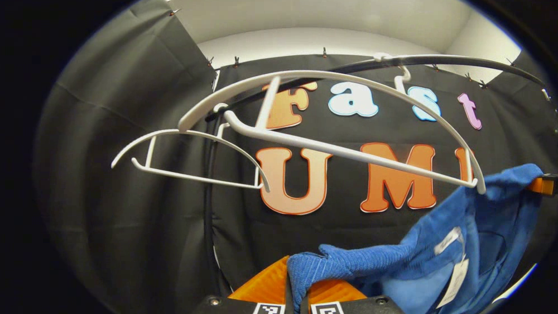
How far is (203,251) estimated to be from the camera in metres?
0.649

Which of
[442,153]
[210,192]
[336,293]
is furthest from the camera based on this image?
[442,153]

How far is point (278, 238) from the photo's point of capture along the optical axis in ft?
2.225

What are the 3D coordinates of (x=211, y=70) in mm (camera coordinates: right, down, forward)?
(-430, -606, 928)

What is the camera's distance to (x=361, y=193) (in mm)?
627

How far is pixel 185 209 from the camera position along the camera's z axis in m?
0.652

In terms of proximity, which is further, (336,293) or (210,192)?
(210,192)

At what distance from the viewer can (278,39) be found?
1.370 m

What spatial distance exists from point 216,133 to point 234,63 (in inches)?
36.46

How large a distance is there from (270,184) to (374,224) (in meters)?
0.472

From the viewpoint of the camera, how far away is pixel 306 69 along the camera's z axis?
0.853m

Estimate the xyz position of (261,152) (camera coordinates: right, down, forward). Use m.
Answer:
(-0.075, -0.024, 0.777)

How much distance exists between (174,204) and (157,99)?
47.4 cm

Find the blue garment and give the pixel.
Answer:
(478, 228)

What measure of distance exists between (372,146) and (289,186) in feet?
1.284

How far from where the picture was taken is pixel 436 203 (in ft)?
1.694

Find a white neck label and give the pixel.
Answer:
(447, 241)

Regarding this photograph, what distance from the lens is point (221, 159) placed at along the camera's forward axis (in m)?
0.822

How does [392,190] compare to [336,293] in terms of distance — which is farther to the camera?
[392,190]
